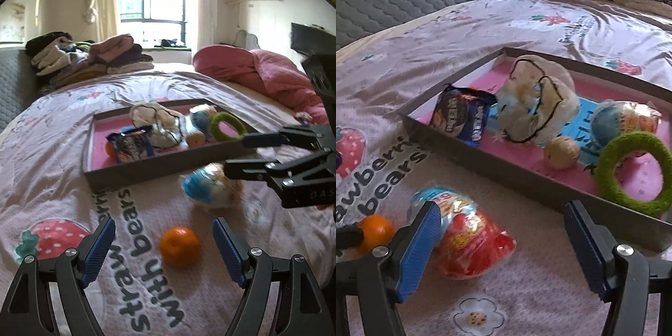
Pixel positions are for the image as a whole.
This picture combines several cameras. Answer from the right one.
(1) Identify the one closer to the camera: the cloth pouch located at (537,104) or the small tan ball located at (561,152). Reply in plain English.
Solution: Of the cloth pouch located at (537,104) and the small tan ball located at (561,152), the one in front from the camera's view is the small tan ball.
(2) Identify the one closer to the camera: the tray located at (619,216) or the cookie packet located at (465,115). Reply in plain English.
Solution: Of the tray located at (619,216) and the cookie packet located at (465,115), the one in front from the camera's view is the tray.
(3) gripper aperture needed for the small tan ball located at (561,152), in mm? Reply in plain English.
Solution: Measured across, the small tan ball located at (561,152) comes to 32 millimeters.
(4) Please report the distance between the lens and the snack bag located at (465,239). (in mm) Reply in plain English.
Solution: Seen from the camera, the snack bag located at (465,239) lies at a depth of 121 millimeters.
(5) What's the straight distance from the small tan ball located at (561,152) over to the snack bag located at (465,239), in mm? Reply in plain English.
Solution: Between the small tan ball located at (561,152) and the snack bag located at (465,239), the distance is 110 millimeters.
